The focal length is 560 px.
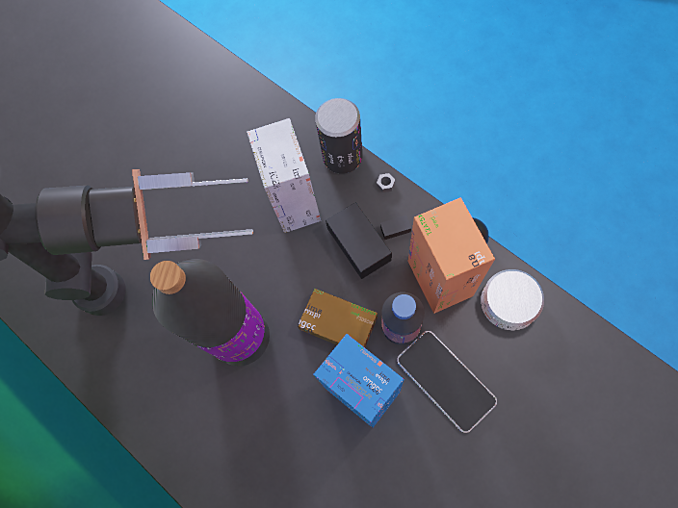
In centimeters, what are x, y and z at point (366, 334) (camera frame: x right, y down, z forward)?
(4.0, 11.6, 80.3)

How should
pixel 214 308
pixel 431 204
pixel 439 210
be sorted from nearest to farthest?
pixel 214 308 → pixel 439 210 → pixel 431 204

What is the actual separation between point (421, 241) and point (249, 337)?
0.256m

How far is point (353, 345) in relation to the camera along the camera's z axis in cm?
66.3

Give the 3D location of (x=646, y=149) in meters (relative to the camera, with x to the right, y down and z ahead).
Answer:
(0.859, -0.291, 1.557)

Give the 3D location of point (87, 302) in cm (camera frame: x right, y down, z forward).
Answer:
(-37.7, 7.3, 84.1)

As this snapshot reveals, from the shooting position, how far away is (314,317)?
2.679 ft

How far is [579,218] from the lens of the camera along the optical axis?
1.503m

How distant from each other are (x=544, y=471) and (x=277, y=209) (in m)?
0.516

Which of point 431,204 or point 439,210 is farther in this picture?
point 431,204

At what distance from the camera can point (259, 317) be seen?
782 mm

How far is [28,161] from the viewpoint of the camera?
0.972 metres

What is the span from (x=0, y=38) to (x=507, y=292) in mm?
1030

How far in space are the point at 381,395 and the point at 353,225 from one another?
29.4 cm

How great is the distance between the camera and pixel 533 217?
1.513 meters

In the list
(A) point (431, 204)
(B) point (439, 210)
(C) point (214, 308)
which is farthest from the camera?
(A) point (431, 204)

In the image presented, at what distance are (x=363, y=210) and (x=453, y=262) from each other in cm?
25.5

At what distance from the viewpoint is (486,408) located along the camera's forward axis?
77.4 cm

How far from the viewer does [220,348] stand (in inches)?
27.39

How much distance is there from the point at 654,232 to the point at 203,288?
132.4cm

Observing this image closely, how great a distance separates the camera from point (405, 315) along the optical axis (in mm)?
712

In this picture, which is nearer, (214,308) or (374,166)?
(214,308)
